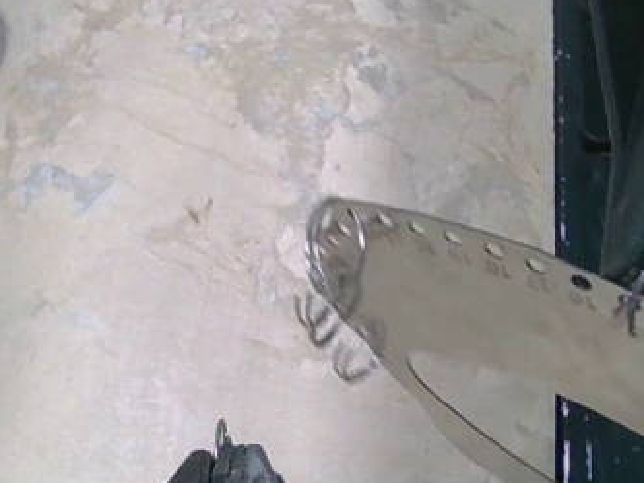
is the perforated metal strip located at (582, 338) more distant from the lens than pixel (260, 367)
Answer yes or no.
No

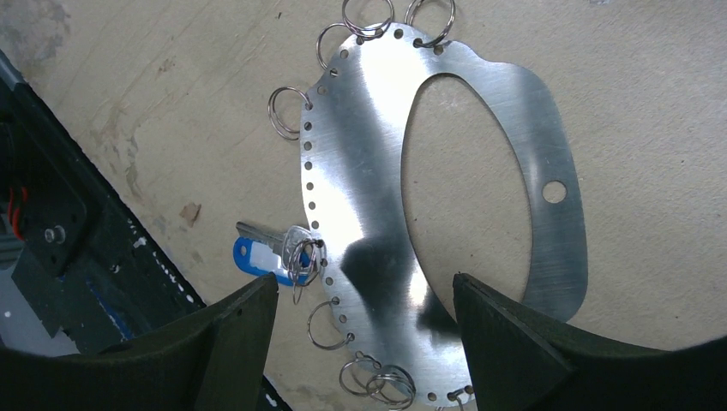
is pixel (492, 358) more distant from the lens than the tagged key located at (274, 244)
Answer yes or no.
No

